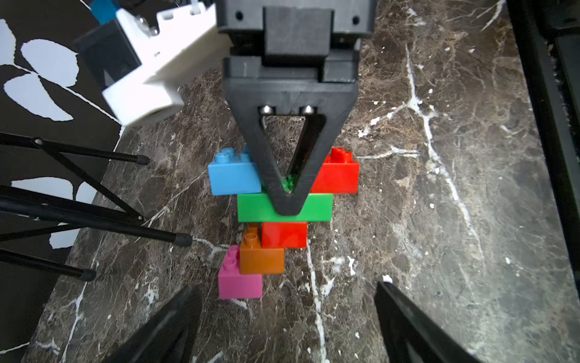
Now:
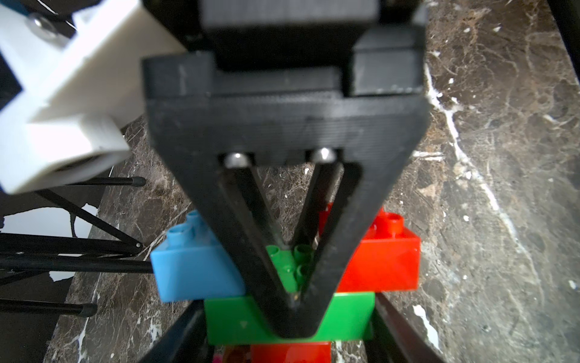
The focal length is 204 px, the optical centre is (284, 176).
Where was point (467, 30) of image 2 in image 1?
[447, 49]
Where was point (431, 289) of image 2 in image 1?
[399, 262]
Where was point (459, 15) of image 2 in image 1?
[442, 36]
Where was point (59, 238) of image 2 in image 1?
[72, 201]
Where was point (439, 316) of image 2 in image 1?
[403, 284]
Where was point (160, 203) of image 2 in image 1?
[163, 181]
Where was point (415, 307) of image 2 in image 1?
[384, 276]
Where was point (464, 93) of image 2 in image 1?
[440, 102]
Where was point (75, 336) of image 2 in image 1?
[72, 299]
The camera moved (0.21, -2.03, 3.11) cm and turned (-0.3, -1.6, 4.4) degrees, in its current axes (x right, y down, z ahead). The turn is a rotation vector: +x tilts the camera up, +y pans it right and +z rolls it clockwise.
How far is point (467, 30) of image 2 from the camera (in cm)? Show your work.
Same point in image 1: (447, 49)
Lens distortion: small, but non-square pixels can throw off triangulation
Depth: about 24.2 cm
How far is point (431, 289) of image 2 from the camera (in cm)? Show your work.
Same point in image 1: (399, 262)
Lens distortion: small, but non-square pixels can throw off triangulation
Depth: about 18.3 cm
